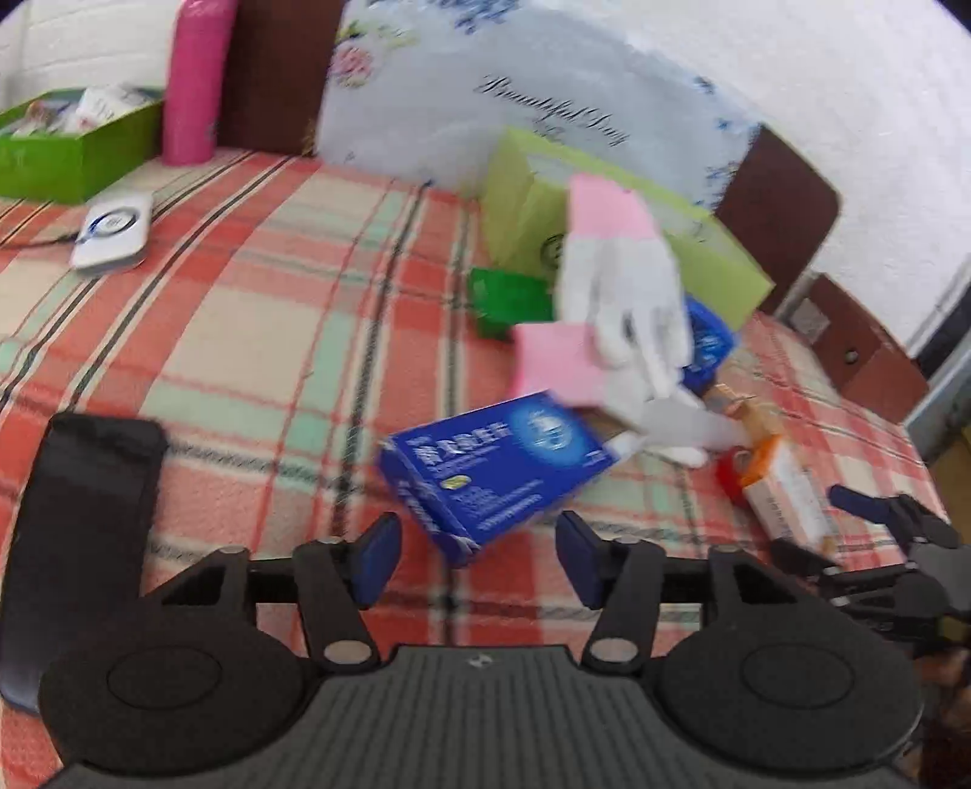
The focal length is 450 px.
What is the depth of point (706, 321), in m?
0.310
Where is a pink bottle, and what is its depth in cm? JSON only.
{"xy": [197, 91], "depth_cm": 30.0}
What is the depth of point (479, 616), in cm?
17.5
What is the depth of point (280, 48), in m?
0.325
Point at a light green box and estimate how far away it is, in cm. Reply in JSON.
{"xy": [524, 198], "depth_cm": 31.6}
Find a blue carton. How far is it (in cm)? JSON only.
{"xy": [477, 472], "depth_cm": 18.2}
